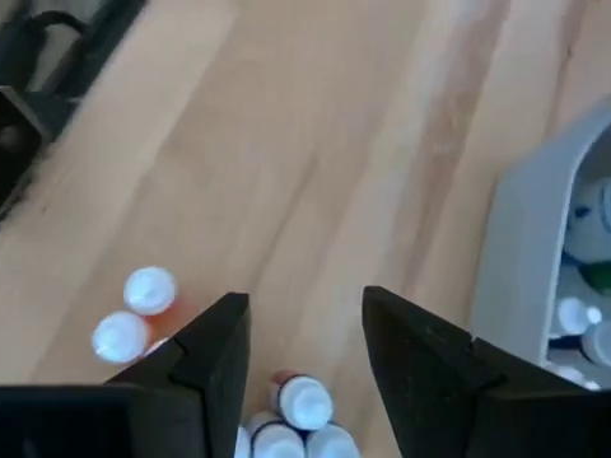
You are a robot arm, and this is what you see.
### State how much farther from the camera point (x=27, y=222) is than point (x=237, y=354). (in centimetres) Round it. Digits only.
9

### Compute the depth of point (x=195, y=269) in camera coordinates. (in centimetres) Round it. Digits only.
18

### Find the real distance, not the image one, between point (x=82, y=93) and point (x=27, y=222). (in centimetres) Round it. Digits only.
7

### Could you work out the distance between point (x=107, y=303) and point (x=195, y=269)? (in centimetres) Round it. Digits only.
4

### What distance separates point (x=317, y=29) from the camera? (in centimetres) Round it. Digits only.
23

